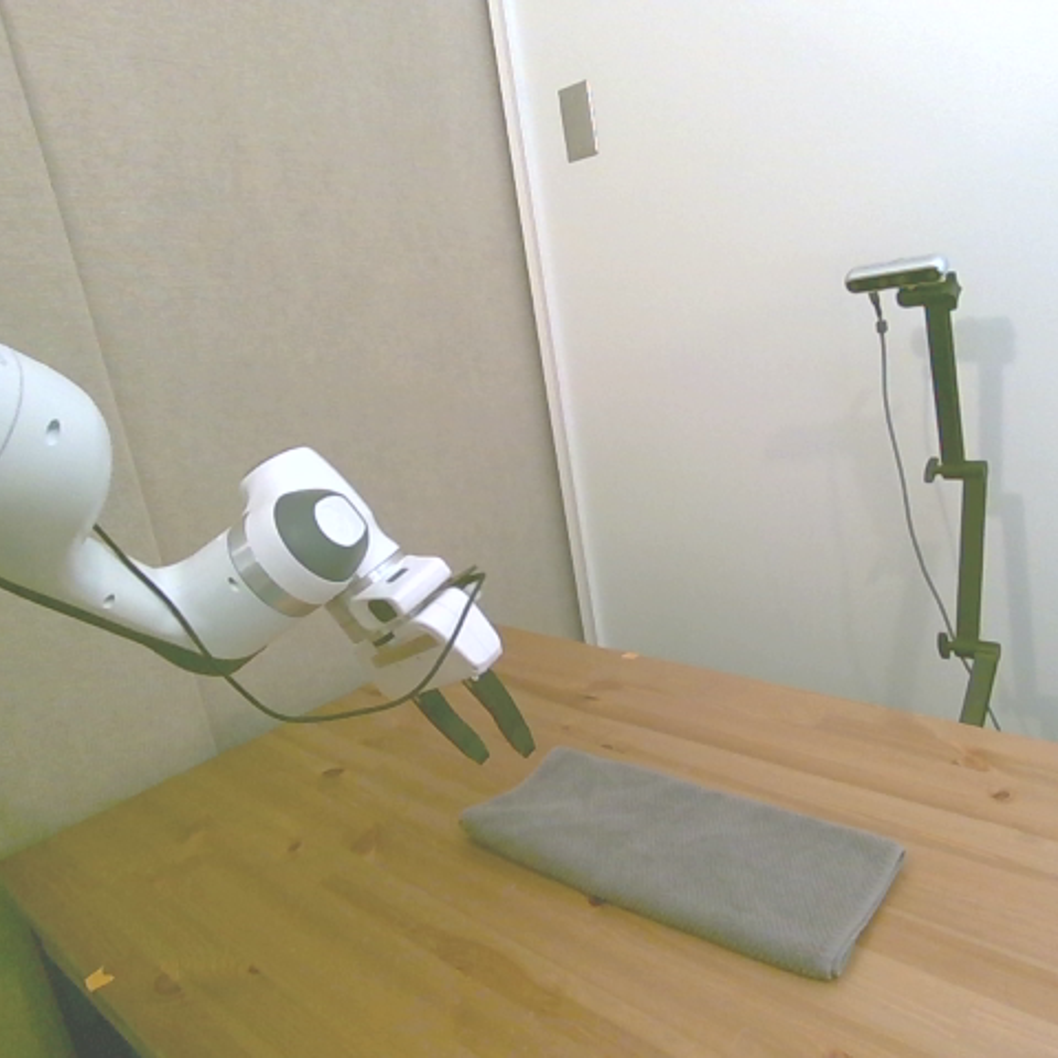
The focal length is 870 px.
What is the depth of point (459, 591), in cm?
76.7
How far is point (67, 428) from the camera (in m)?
0.499
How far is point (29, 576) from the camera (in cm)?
55.7
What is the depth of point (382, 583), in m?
0.775
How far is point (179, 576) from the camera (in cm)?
69.8
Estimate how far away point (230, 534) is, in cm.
69.2
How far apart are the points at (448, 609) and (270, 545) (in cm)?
15.7
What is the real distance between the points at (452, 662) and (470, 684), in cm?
3.3
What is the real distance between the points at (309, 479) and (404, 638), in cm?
16.7
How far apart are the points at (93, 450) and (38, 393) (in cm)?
4.3
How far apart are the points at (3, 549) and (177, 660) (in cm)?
19.5
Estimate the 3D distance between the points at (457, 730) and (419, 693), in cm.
5.3
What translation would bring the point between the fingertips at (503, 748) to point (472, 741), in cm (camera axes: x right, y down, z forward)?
-3.5, 0.0, 2.6
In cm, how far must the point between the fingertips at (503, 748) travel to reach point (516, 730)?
5.3
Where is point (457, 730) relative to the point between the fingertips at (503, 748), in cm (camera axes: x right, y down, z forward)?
-4.9, -1.3, 1.9
